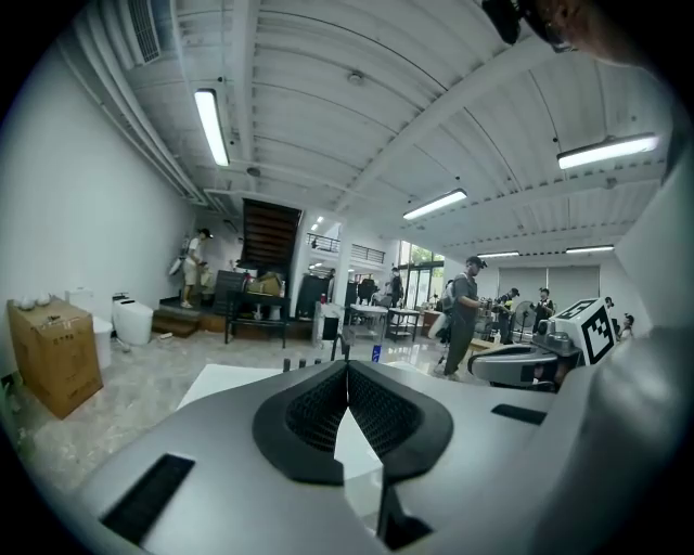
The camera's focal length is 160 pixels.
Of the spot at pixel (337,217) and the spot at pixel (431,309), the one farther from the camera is the spot at pixel (431,309).
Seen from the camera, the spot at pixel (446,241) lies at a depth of 15 ft.
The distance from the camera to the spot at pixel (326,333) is 10 ft.
